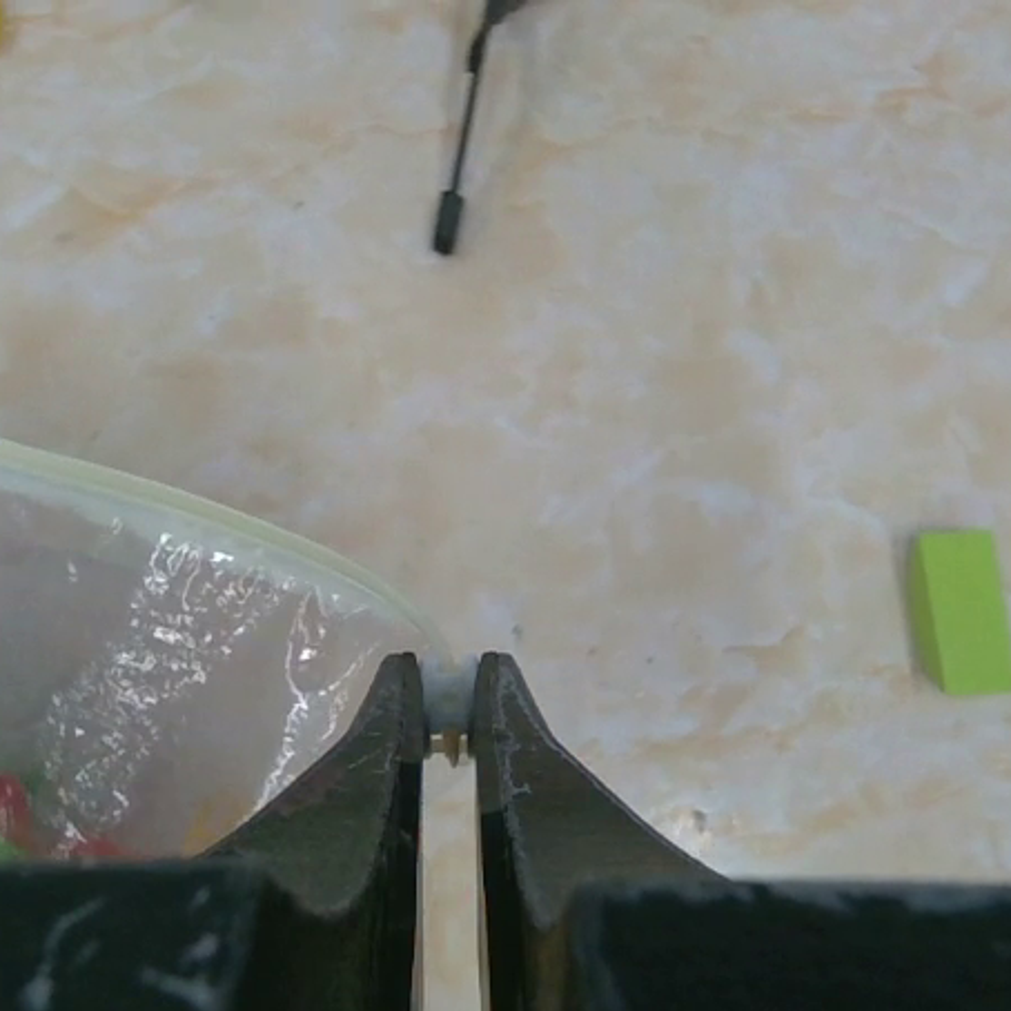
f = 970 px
Query: What would a ruler say the green block @ (958, 606) is, lengthwise (centimeters)?
Result: 5.4
Query: I'd like to know the width of the green block @ (958, 606). Report lengths in centimeters.
Result: 3.0
